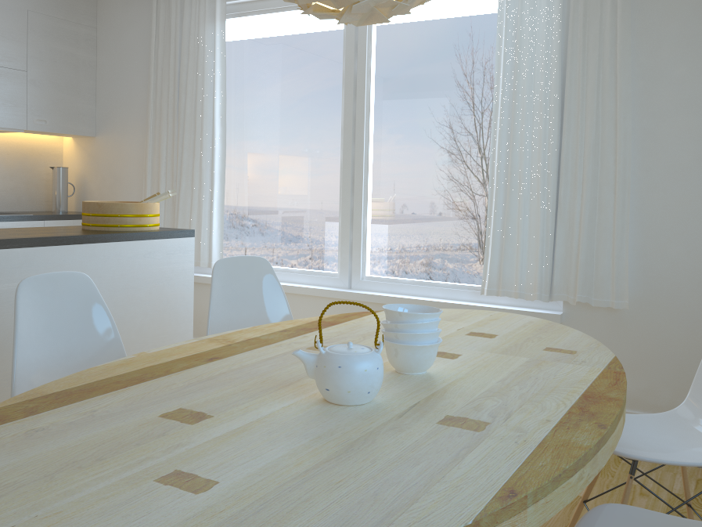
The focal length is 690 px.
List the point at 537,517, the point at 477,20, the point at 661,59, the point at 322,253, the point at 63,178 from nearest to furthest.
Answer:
1. the point at 537,517
2. the point at 661,59
3. the point at 477,20
4. the point at 322,253
5. the point at 63,178

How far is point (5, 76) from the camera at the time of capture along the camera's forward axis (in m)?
4.77

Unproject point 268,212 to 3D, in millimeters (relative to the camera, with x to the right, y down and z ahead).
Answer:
(-568, -353, 4790)

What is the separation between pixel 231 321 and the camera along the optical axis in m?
2.73

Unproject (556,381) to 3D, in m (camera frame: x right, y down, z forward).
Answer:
(0.49, 0.28, 1.68)

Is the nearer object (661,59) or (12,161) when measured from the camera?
(661,59)

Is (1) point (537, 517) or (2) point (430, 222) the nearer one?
(1) point (537, 517)

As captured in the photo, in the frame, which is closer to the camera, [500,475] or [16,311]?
[500,475]

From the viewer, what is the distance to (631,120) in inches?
135

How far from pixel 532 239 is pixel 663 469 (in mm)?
1259

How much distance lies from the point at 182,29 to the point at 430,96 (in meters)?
1.92

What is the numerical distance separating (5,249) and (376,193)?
7.39ft

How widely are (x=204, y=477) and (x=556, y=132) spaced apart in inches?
117

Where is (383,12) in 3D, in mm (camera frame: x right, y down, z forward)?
(79, -615, 1662)

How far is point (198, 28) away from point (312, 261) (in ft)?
5.98

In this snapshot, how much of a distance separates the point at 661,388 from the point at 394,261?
166cm

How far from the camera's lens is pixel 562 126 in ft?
11.9

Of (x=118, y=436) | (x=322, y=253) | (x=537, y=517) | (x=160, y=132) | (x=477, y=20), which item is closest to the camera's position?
(x=537, y=517)

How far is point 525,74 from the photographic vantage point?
3643 millimetres

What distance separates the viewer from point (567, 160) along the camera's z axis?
358cm

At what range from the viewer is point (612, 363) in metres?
1.87

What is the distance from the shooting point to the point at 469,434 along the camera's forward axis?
4.28ft

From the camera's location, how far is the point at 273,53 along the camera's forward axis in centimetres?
467
